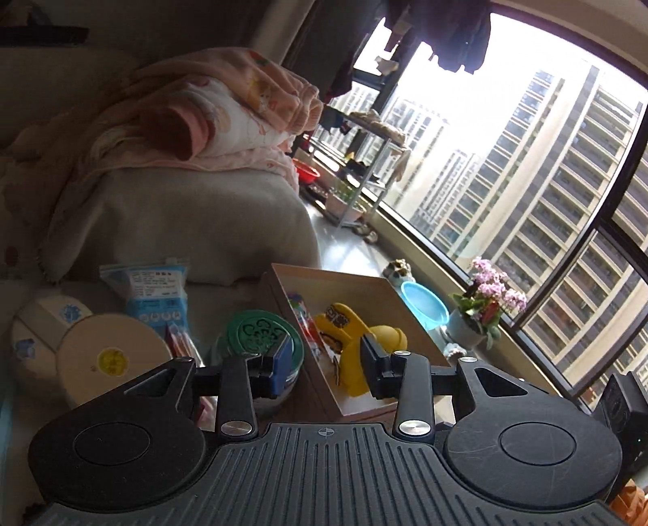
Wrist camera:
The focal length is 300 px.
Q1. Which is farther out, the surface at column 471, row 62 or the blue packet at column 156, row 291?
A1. the surface at column 471, row 62

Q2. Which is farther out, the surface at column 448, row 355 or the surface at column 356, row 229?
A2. the surface at column 356, row 229

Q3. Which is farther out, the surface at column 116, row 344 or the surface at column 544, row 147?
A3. the surface at column 544, row 147

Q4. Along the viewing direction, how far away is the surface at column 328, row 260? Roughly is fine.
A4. 1.8 meters

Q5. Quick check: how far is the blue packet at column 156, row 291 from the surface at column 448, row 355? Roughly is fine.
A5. 1.5 meters

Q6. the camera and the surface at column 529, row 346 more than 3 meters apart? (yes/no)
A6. no

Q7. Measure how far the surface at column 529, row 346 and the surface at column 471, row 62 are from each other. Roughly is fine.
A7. 1.9 meters

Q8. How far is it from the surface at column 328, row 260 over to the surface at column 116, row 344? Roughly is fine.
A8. 1.7 meters

